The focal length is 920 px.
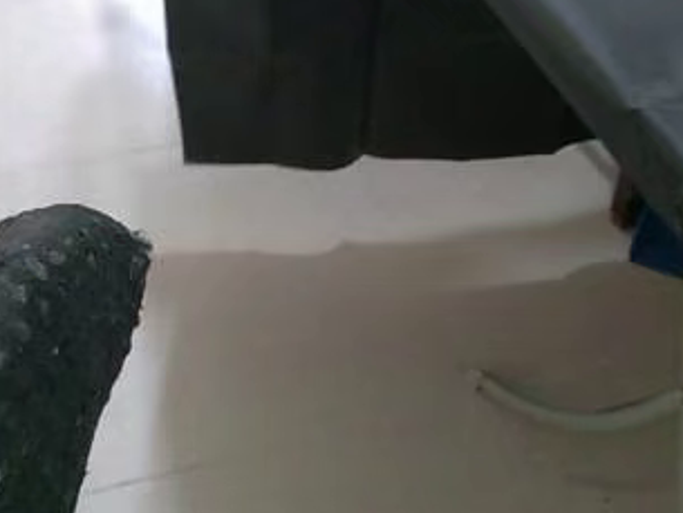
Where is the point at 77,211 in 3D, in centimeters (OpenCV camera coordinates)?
(-2.7, -0.5, 9.7)

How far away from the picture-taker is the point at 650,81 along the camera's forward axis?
240mm

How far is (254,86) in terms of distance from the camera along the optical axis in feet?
2.802

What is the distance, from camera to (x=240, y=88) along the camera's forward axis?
2.827ft

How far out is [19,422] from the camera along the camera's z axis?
2.91 inches

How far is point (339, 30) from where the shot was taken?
803 millimetres

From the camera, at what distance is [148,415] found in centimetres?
103.6

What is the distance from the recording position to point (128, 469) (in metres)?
0.989

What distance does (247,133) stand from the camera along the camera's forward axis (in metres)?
0.906

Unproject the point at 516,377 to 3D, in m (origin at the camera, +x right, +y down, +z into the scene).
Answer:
(0.201, 0.136, 1.065)

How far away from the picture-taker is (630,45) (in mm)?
251
